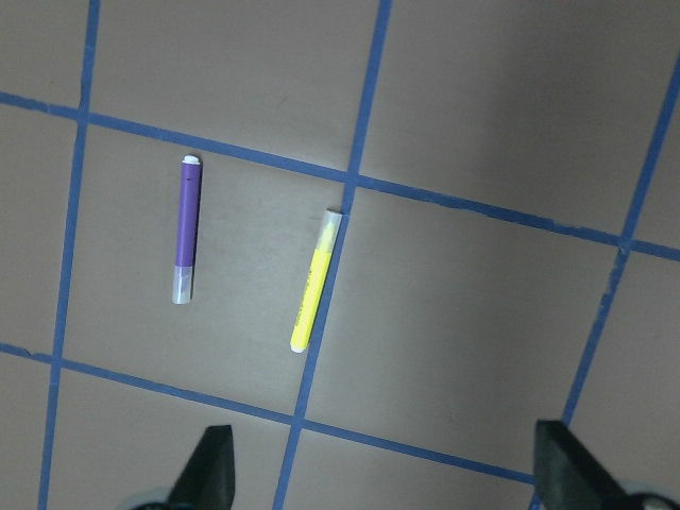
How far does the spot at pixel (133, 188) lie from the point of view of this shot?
approx. 44.4cm

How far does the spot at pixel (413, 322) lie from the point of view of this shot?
approx. 45.2cm

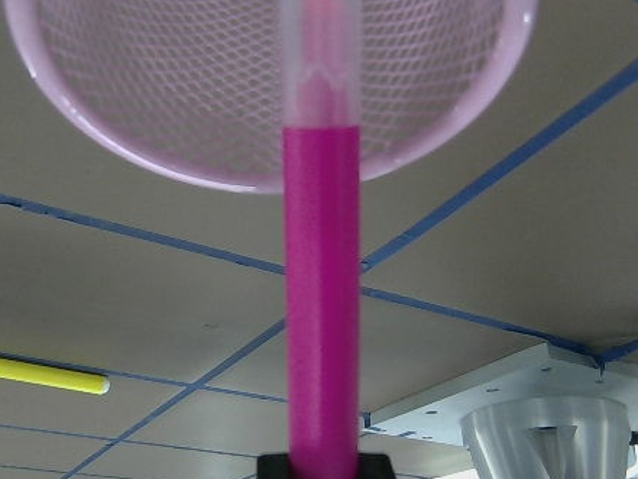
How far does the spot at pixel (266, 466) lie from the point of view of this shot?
approx. 14.4cm

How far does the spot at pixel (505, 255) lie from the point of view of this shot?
approx. 40.0cm

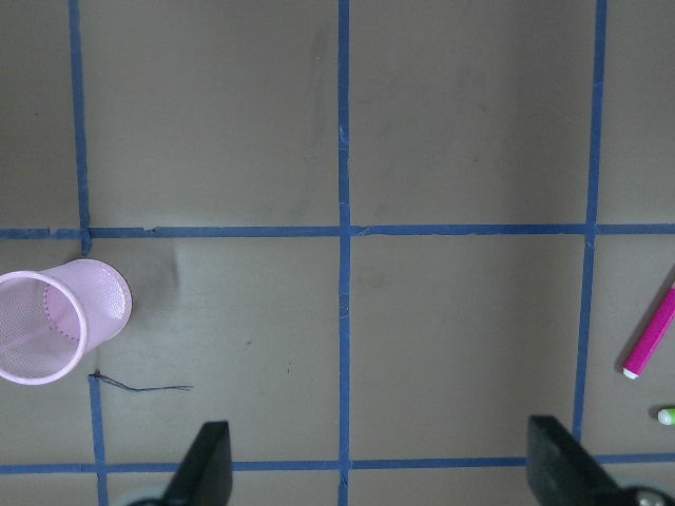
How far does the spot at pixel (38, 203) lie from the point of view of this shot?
approx. 46.3cm

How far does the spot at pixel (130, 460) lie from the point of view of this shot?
approx. 49.7cm

